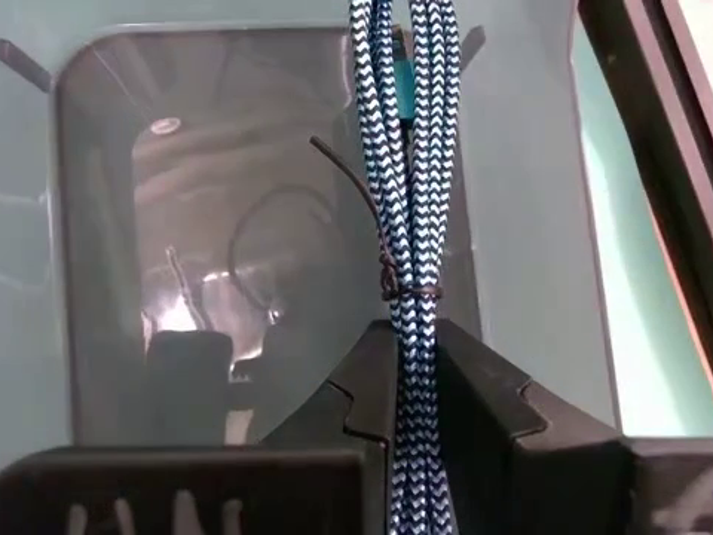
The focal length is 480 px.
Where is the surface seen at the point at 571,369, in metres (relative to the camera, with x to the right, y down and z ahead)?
(0.069, 0.033, 0.152)

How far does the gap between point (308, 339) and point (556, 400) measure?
0.089m

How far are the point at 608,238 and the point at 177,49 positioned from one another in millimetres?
152

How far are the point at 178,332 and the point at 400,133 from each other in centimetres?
8.9

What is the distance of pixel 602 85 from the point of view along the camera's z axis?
164mm

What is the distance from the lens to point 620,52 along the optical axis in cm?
16.2

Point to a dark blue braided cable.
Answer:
(413, 177)

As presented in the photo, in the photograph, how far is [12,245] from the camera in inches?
5.53

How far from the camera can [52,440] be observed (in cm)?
13.7

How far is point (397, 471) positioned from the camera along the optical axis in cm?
8.9

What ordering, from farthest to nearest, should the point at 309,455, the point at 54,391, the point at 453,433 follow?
the point at 54,391, the point at 453,433, the point at 309,455

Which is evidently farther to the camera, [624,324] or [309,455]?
[624,324]

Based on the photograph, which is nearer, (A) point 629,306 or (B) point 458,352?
(B) point 458,352

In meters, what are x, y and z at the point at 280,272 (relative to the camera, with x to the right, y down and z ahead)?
(-0.023, 0.002, 0.146)

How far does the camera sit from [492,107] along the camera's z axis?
0.522ft

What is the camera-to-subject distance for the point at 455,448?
8.0cm

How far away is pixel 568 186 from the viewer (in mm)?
159
